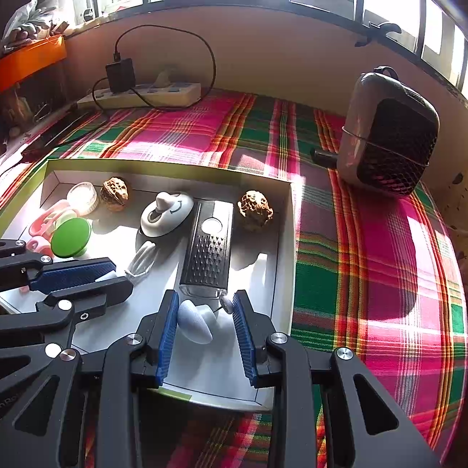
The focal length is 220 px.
Approaching the grater @ [207, 255] to sweep it apart from the small heater @ [383, 156]: come at it from the left or right, in camera terms?
[A] right
[B] left
Answer:
A
If a horizontal line swept down the image from its top edge, which would it touch first, the grater @ [207, 255] or the small heater @ [383, 156]?
[A] the grater
[B] the small heater
Answer:
B
To switch this shot from landscape to portrait, suppose you rotate it a quarter turn to the right, clockwise. Would the small heater @ [383, 156] then sit below or above the grater @ [207, 255]?
[A] below
[B] above
Answer:
A
